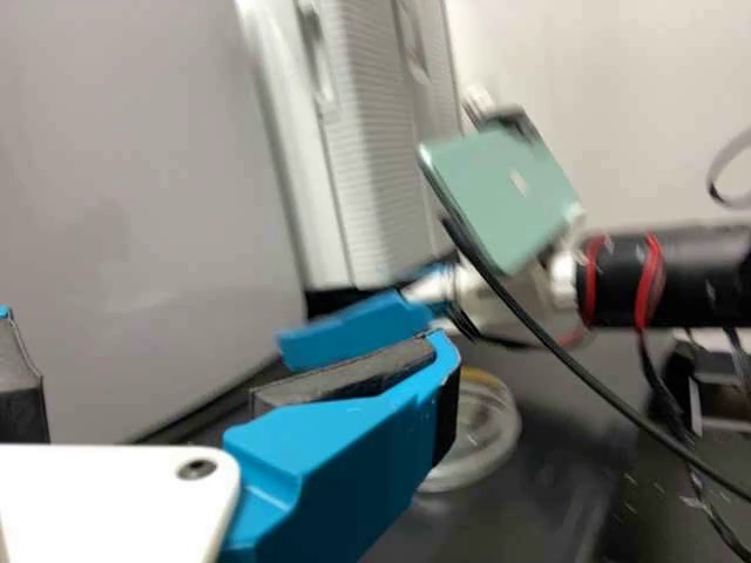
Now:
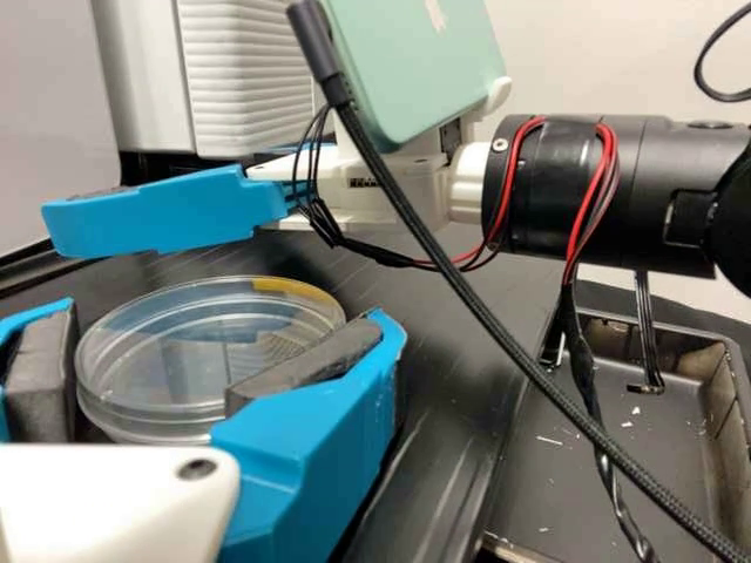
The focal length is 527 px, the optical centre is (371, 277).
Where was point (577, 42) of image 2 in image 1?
[657, 146]
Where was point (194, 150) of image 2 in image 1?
[353, 285]
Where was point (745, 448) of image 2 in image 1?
out of view
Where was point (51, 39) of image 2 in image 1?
[262, 227]
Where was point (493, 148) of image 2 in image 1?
[576, 260]
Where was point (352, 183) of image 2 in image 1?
[480, 295]
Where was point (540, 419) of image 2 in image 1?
[686, 487]
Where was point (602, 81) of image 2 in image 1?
[688, 173]
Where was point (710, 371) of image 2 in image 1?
out of view
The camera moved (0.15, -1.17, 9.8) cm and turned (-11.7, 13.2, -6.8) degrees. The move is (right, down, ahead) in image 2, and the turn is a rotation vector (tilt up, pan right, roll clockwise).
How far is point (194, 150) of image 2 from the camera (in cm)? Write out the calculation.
Same point in image 1: (353, 285)
Lens distortion: small
Corrected for the turn = (353, 285) rotated by (11.7, -13.2, 6.8) degrees = (232, 164)
Disparity in x = 232 - 194 = 38 px
Pixels from centre = 232 - 371 = -139 px
Depth = (focal length × move right - pixels from centre × move ahead) / disparity = (527 × 0.15 - (-139) × 9.8) / 38 = (79.05 - (-1362.2)) / 38 = 1441.25 / 38 = 37.9 cm
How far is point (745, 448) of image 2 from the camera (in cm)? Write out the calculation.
Same point in image 1: out of view, so can't triangulate
Estimated depth ≈ 32.3 cm
